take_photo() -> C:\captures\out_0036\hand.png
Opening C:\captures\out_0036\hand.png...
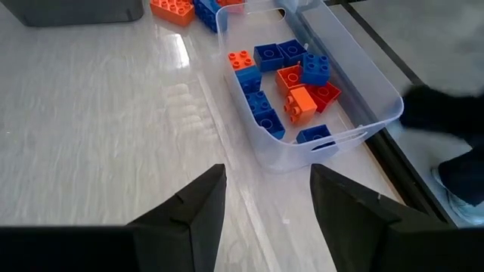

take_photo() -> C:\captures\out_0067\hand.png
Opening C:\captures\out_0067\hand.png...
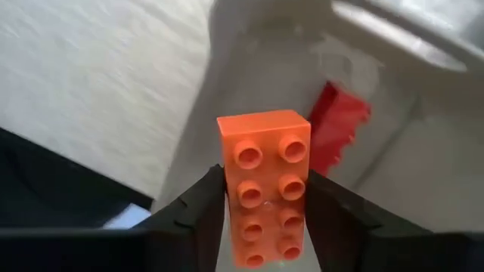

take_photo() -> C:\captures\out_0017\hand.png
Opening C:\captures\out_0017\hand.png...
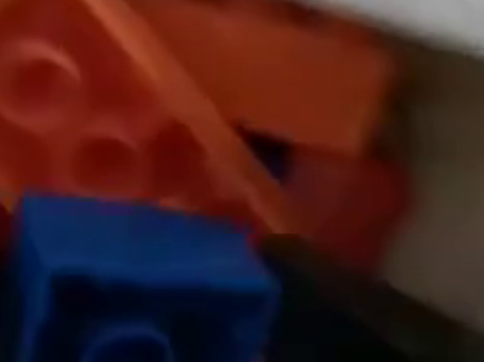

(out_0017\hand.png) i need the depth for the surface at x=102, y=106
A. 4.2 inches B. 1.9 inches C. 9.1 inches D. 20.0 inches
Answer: A
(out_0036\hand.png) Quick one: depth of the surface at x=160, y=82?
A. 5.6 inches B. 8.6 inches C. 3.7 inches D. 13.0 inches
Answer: D
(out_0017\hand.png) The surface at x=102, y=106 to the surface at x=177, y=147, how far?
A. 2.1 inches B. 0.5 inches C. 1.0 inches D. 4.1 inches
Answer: B
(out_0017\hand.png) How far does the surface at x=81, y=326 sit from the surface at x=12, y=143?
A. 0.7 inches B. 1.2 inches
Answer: B
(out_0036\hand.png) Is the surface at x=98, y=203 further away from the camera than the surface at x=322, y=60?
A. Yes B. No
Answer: B
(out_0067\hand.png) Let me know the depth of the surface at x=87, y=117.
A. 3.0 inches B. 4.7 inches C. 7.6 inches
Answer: C
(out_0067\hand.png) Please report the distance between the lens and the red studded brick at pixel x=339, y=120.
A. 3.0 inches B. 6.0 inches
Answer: B
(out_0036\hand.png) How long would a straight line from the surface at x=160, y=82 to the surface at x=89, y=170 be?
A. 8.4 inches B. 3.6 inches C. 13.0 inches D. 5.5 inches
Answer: D
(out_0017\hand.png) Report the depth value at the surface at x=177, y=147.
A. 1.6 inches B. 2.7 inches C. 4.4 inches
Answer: C
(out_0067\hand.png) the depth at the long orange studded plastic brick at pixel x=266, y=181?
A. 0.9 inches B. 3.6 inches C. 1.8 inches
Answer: B
